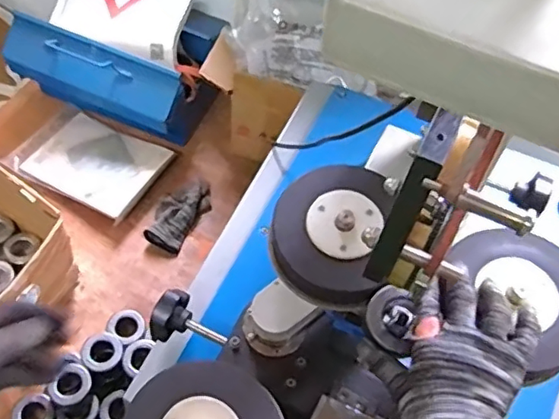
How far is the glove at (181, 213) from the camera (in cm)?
105.8
